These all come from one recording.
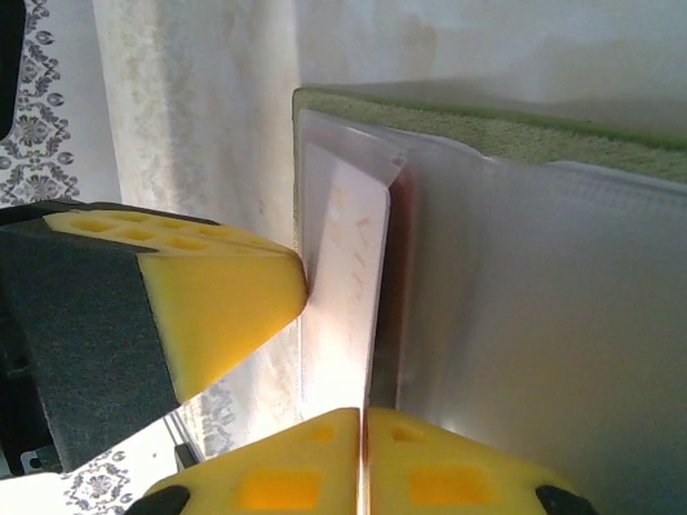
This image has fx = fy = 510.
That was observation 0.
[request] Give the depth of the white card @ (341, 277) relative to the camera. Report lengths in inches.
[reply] 4.6 inches
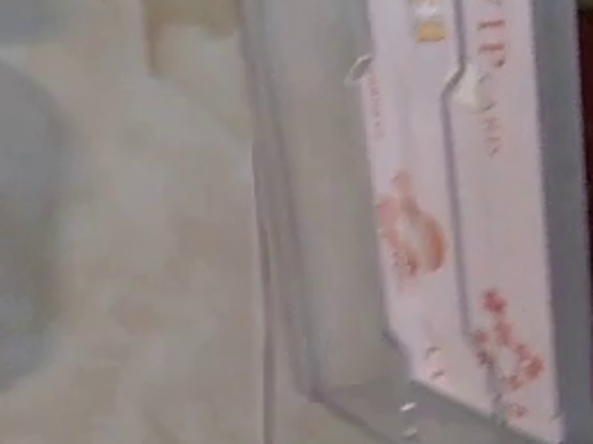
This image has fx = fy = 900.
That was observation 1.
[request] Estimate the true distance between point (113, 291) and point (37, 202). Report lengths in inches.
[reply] 1.1 inches
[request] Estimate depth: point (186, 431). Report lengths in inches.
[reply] 8.6 inches
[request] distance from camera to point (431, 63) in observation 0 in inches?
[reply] 3.7 inches
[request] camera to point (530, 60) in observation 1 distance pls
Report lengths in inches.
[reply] 6.0 inches
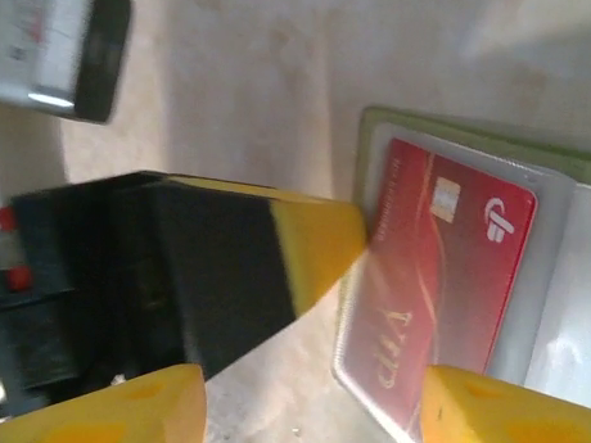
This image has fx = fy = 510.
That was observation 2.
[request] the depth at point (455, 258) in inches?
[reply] 5.3 inches
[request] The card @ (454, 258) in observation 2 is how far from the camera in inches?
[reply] 5.4 inches
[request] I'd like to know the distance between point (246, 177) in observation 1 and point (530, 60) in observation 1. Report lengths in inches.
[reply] 3.0 inches
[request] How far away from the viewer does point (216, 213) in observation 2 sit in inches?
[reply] 5.5 inches
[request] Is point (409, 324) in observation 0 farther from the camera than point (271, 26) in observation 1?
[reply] No
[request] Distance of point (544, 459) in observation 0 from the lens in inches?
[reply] 3.4 inches
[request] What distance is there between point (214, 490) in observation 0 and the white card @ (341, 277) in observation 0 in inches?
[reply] 2.4 inches
